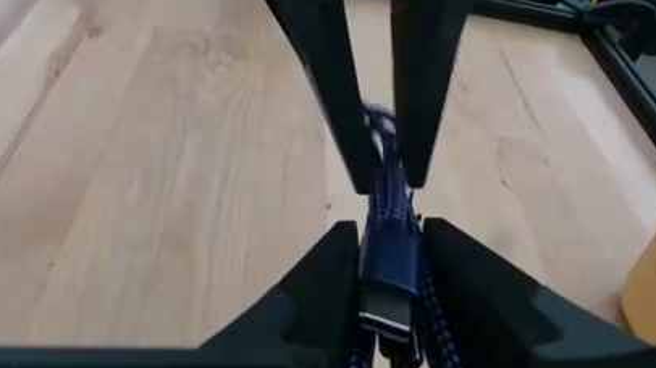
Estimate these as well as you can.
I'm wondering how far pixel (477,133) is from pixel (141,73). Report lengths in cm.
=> Straight line: 25.8 centimeters.
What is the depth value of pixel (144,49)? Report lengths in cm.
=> The camera is 39.4 centimeters from pixel (144,49).
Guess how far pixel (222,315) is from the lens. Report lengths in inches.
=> It's about 10.3 inches away.
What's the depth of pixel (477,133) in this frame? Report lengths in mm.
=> About 410 millimeters.
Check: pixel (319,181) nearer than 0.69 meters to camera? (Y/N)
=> Y
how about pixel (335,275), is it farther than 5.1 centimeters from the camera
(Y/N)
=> Y
